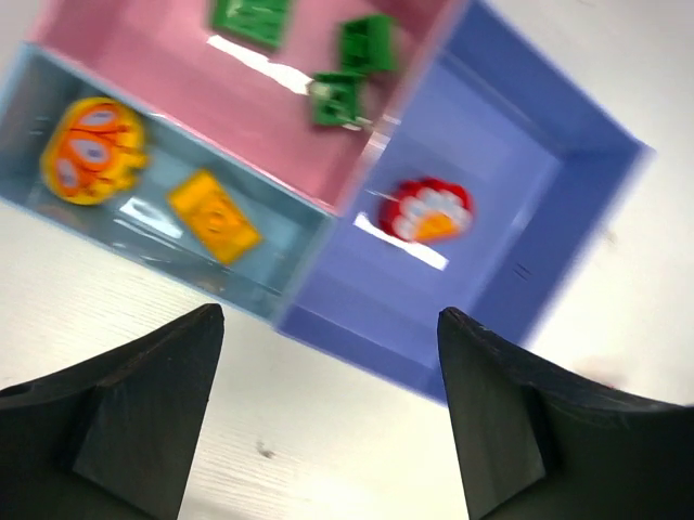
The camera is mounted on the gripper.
**Question:** If the image were rotated 90 degrees counterclockwise, would the square green lego @ [256, 21] be below or above the blocky green lego brick @ [367, 51]?
**Answer:** below

**Question:** Which direction, right or left, is a sideways-moving arm going if it passes over the square green lego @ [256, 21] before the blocky green lego brick @ [367, 51]?
**Answer:** right

